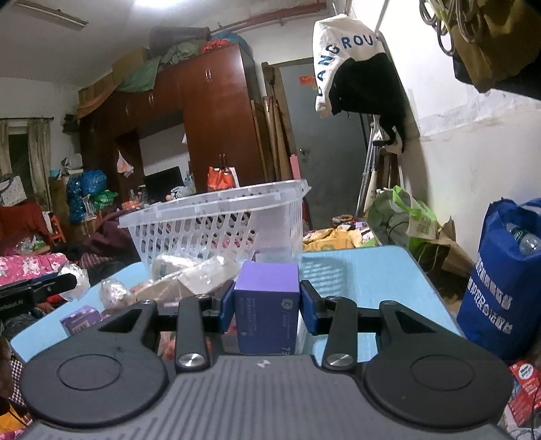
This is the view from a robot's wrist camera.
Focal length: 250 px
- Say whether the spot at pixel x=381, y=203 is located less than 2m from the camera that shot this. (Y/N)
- Y
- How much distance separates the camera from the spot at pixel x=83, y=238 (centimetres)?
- It's roughly 265.5cm from the lens.
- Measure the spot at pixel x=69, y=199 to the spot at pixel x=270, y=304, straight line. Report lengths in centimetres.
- 372.9cm
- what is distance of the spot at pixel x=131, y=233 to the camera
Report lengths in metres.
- Around 0.351m.
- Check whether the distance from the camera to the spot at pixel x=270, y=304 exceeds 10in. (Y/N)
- N
